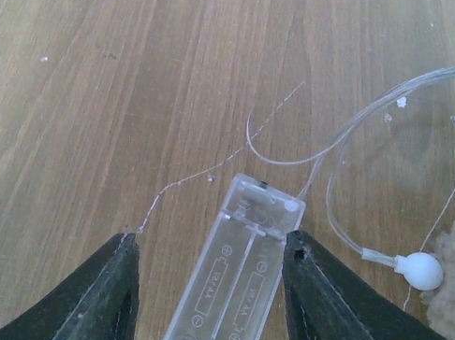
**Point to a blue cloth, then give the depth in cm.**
This photo doesn't show any blue cloth.

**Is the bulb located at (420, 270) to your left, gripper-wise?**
No

